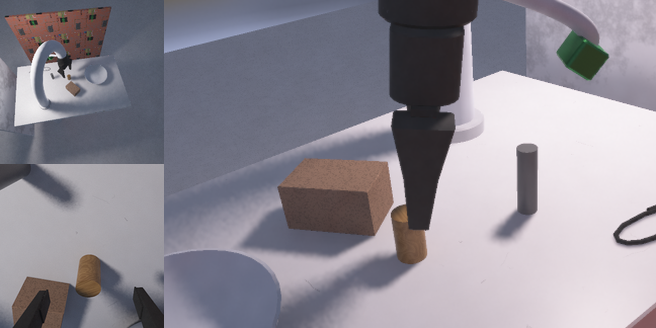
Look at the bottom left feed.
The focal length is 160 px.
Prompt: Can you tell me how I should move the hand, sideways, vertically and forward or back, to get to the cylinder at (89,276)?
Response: 0.003 metres to the left / 0.004 metres up / 0.025 metres forward

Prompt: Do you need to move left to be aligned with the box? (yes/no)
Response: yes

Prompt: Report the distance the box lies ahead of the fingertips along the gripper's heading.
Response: 0.027 metres

